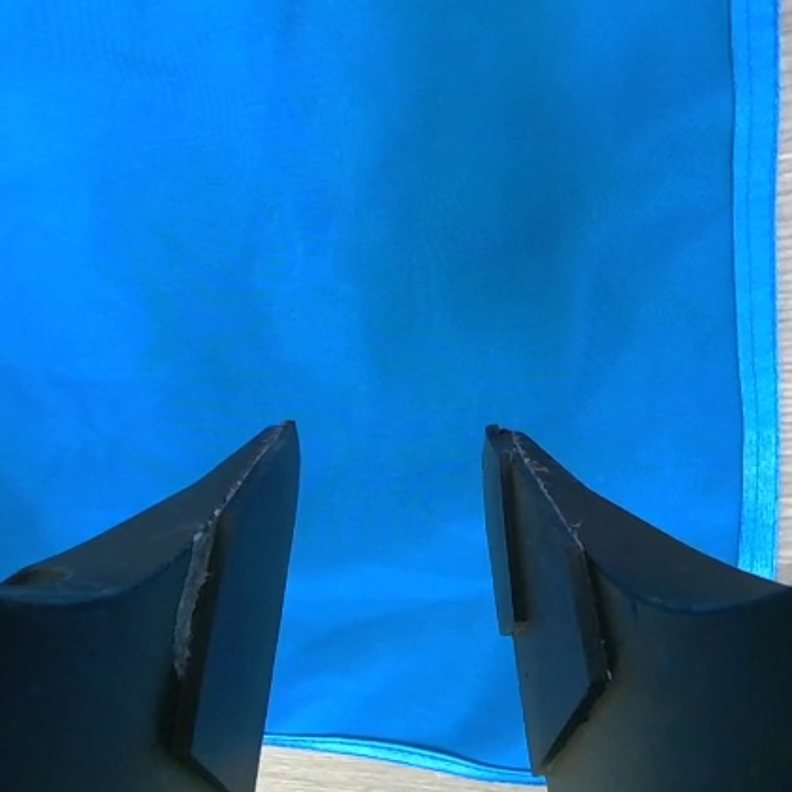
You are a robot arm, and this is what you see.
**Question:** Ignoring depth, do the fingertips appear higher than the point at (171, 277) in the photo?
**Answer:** No

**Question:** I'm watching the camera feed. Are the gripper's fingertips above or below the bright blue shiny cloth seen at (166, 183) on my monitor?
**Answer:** Below

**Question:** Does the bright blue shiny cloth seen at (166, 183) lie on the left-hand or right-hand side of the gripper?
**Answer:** Left

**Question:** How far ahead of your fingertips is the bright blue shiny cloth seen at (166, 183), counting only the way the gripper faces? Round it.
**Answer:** ~8 cm

